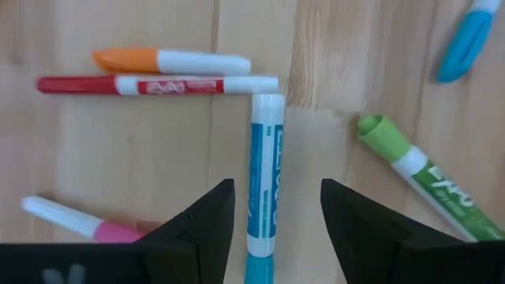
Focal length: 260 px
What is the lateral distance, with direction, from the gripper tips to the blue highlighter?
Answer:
right 10 cm
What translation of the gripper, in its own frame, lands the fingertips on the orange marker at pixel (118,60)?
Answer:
left 8 cm, up 5 cm, forward 5 cm
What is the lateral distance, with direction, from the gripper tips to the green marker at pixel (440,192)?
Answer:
right 9 cm
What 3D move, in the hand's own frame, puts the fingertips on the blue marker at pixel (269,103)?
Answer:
left 0 cm, up 3 cm, forward 4 cm
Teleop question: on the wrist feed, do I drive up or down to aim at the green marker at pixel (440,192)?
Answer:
down
